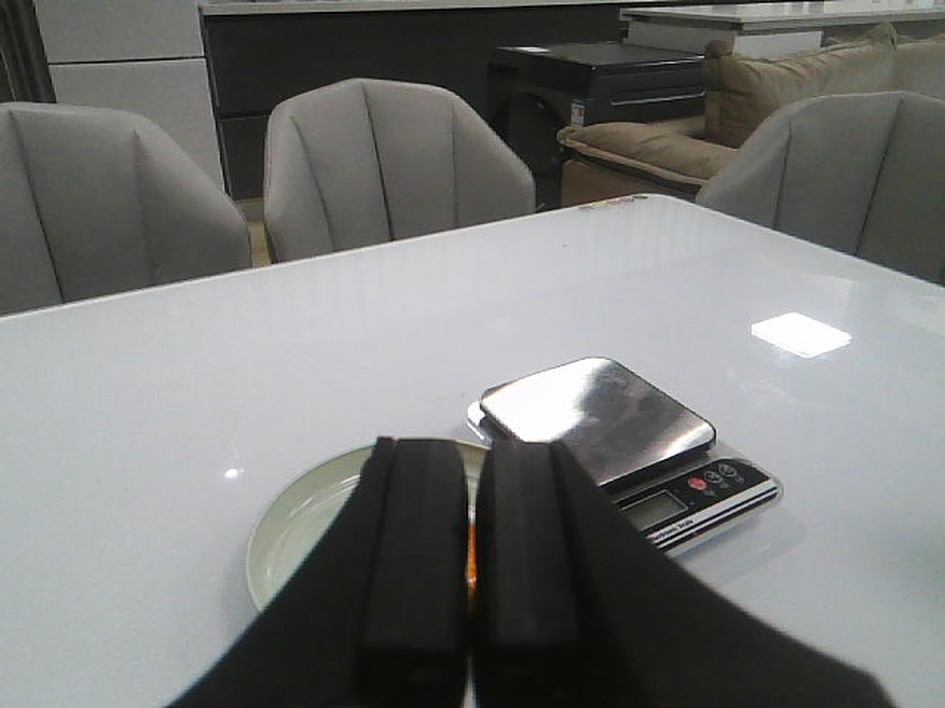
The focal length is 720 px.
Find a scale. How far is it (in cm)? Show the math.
Location: (684, 487)
Edge pixels: (516, 379), (743, 520)
Apparent span = √((743 − 516)² + (520 − 379)²) = 267 px
Physical span ≈ 20.1 cm
Distance = focal length × physical span ÷ apparent span = 720 × 20.1 ÷ 267 = 54.2 cm
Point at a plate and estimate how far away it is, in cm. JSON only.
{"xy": [303, 512], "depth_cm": 48.4}
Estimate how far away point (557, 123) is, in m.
2.237
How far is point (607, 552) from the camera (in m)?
0.082
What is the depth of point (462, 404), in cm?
63.4
